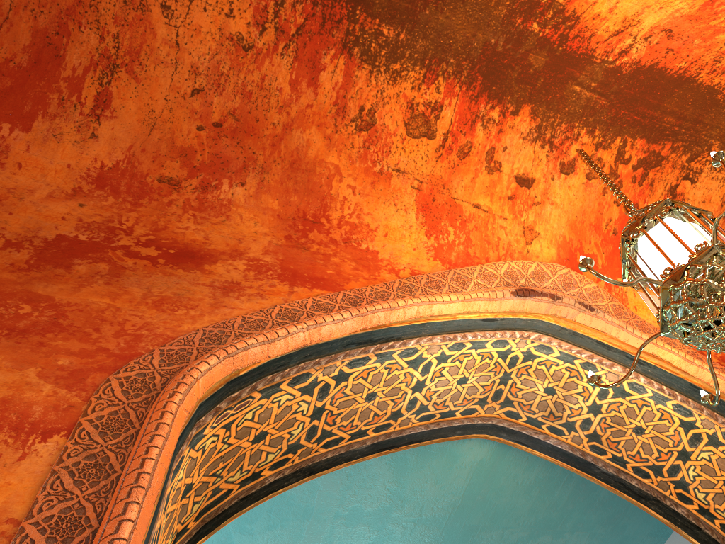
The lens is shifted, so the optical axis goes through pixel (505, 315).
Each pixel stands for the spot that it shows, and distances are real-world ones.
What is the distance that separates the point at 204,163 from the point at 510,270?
6.16ft

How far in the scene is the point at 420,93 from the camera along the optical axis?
384 centimetres

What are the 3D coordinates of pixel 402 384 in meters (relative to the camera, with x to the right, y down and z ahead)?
(-0.63, 0.42, 3.63)

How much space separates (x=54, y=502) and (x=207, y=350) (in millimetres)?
846

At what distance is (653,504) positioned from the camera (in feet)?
14.4

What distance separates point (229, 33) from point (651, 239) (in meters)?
2.69

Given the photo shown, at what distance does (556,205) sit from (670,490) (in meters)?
2.20

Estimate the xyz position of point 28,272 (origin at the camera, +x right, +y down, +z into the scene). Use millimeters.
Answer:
(-1997, -178, 2508)

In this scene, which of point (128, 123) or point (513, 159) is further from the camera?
point (513, 159)

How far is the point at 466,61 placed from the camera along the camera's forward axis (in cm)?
379

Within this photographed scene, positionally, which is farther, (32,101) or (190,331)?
(32,101)

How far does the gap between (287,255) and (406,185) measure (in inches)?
36.2

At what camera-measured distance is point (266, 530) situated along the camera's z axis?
15.1ft

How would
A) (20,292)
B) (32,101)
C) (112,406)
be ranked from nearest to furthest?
1. (112,406)
2. (20,292)
3. (32,101)

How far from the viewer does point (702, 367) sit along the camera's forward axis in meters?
3.94

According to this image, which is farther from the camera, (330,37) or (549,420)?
(549,420)

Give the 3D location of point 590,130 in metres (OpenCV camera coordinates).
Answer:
(0.55, -1.29, 4.23)

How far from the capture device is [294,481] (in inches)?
137

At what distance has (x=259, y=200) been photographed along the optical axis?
3.43 meters

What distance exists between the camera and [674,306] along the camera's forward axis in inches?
98.9

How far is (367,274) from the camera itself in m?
3.50

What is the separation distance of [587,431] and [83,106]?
3644 mm

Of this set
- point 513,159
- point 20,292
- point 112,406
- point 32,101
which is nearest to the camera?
point 112,406
